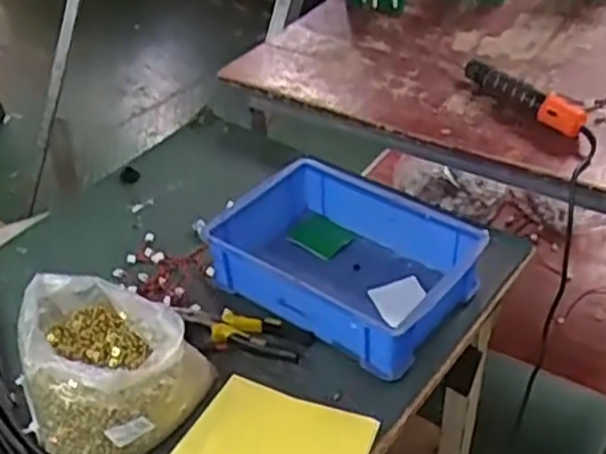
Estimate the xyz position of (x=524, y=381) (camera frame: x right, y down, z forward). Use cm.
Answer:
(41.2, 28.8, 134.9)

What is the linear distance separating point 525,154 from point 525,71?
8.61 inches

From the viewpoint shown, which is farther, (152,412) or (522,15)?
(522,15)

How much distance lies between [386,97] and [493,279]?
37.1 centimetres

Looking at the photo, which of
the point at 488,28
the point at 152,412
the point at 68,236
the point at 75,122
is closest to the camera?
the point at 152,412

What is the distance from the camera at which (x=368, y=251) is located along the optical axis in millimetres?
976

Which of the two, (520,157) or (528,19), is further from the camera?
(528,19)

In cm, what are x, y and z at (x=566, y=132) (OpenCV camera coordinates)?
(38.4, -13.9, 106.6)

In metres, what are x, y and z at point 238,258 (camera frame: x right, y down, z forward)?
(-0.074, 0.036, 0.864)

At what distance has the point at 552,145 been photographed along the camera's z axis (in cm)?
104.5

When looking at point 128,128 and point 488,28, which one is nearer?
point 488,28

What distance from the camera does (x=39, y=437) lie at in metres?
0.740

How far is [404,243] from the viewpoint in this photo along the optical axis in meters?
0.958

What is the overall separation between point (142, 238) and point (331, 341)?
32.3cm

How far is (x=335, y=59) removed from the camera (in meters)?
1.250

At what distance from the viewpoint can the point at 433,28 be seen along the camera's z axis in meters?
1.328

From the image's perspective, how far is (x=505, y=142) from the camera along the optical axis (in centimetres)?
106.6

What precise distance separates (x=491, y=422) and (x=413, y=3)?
0.823 metres

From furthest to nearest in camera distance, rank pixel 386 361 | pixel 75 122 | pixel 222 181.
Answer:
pixel 75 122, pixel 222 181, pixel 386 361

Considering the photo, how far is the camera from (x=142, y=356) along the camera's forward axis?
29.10 inches

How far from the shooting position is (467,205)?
1.614 meters

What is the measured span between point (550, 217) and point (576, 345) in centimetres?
37.4

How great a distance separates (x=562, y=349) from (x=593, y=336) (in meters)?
0.082
